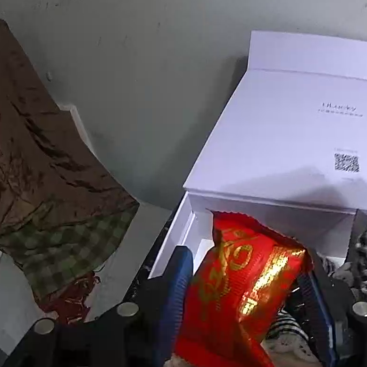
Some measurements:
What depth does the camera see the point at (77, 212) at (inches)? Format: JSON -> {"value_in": 24.7}
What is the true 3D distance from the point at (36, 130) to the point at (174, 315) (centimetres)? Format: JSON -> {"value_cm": 62.2}
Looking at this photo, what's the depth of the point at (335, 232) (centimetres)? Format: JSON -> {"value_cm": 17.7}
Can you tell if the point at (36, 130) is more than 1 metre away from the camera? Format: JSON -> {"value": false}
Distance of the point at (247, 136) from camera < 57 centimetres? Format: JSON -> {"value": true}
